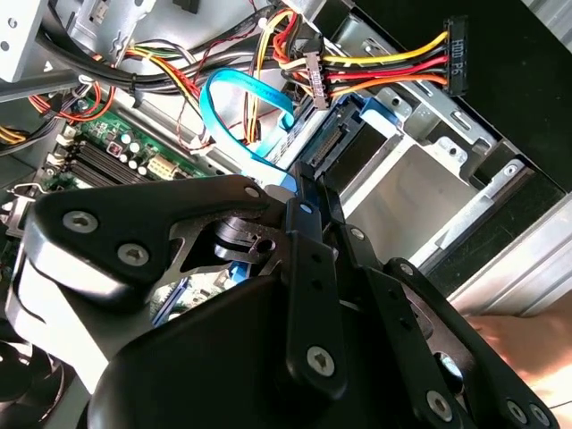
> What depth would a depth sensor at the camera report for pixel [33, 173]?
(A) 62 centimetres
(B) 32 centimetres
(B)
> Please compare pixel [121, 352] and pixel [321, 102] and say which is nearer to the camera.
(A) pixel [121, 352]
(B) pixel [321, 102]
(A)
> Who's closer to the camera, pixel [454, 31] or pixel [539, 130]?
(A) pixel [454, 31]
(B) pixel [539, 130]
(A)
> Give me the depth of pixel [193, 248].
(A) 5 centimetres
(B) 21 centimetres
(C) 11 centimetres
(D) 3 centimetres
(C)
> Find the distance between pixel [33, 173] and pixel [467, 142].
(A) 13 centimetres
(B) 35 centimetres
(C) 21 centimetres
(B)
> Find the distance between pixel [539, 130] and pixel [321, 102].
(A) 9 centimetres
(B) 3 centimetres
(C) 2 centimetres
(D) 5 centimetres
(A)
